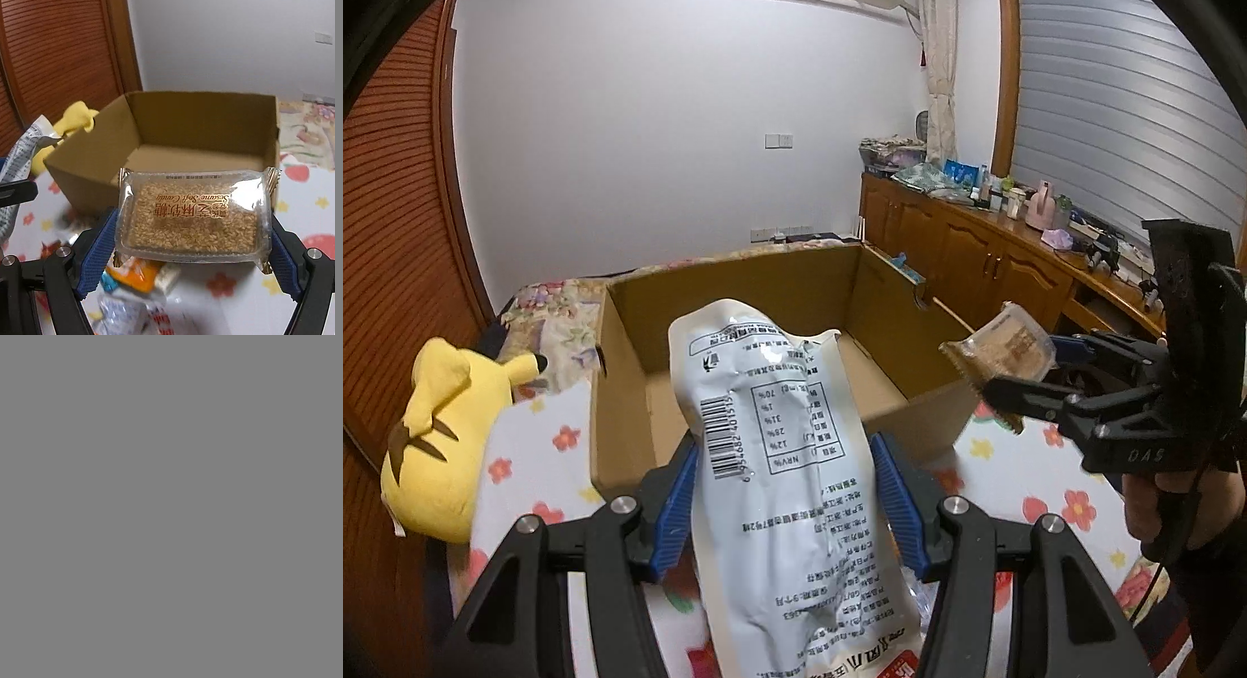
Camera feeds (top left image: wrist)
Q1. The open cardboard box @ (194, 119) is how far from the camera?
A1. 0.385 meters

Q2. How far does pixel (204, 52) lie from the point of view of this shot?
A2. 1.794 meters

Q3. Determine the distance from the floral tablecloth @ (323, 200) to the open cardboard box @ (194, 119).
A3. 0.272 meters

